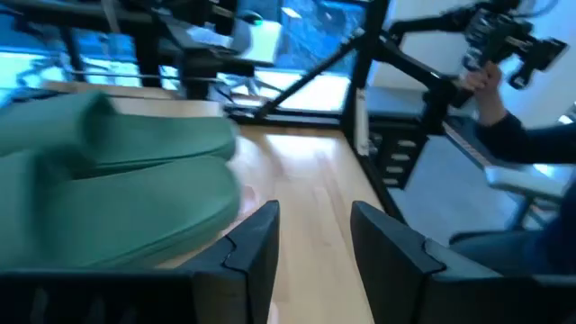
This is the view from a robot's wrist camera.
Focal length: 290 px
the green slide near column 117, row 180 depth (from camera):
24 centimetres.
L/R of the green slide near column 117, row 180 w.r.t. gripper:
Left.
